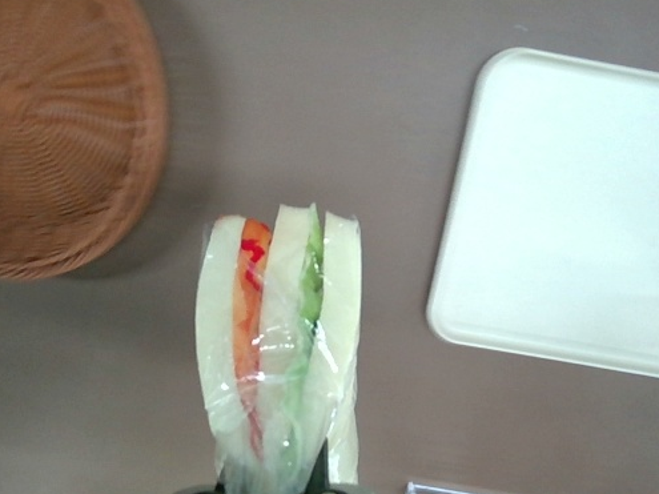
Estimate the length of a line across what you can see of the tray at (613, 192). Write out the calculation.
Real span ~ 27.2 cm
Opposite edges: (597, 367), (648, 72)
Span in the image = sqrt((648 - 597)**2 + (367 - 72)**2) = 299 px
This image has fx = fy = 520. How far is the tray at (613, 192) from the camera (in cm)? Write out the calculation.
Depth = focal length * real span / span in the image = 520 * 27.2 / 299 = 47.3 cm
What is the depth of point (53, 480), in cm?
57.5
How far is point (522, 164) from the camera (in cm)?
45.4
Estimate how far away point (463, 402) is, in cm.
53.1
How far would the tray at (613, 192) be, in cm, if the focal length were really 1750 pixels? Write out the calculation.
Depth = focal length * real span / span in the image = 1750 * 27.2 / 299 = 159.2 cm
